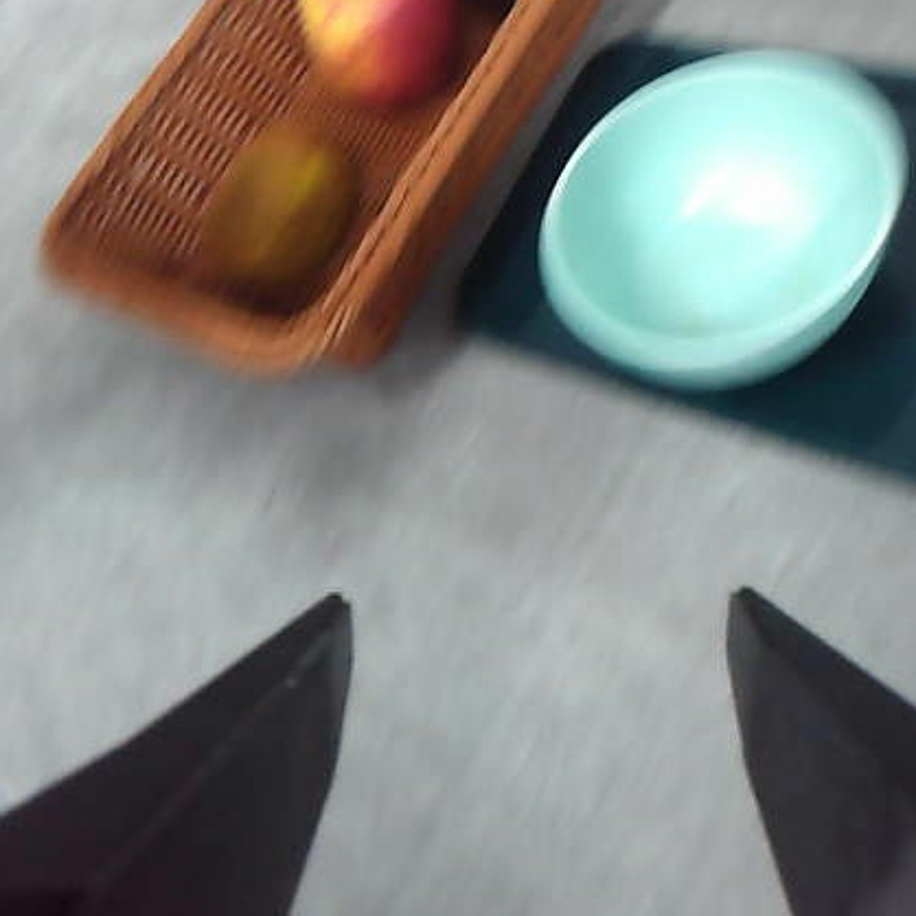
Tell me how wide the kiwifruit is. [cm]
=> Maybe 6 cm.
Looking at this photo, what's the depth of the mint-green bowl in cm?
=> Somewhere near 39 cm.
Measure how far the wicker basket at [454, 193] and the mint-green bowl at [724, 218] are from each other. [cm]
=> About 12 cm.
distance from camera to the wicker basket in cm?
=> That's 43 cm.
